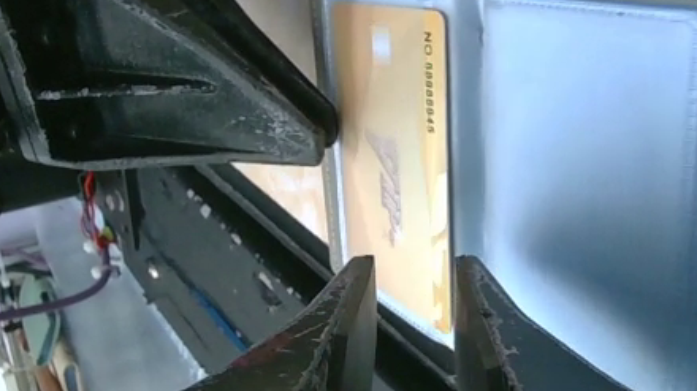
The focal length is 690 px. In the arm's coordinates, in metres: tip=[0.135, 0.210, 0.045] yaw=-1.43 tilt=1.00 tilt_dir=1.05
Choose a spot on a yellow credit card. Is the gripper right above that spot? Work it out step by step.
Yellow credit card: at (388, 38)
Going straight down, the gripper lands at: (490, 241)
Error right in the picture ≈ -0.039 m
Error up in the picture ≈ 0.044 m
Picture right, in the arm's axes = (cos(yaw), sin(yaw)) = (cos(-1.43), sin(-1.43)) = (0.140, -0.990)
Picture up, in the arm's axes = (-sin(yaw), cos(yaw)) = (0.990, 0.140)
Move = error right × picture right + error up × picture up = -0.039 × (0.140, -0.990) + 0.044 × (0.990, 0.140) = (0.038, 0.045) m
Goal = tip + move = (0.135, 0.210) + (0.038, 0.045) = (0.173, 0.255) m
Distance to move = √(0.038² + 0.045²) = 0.059 m
Lined up (within 0.02 m)? 0.059 ≥ 0.02, so no
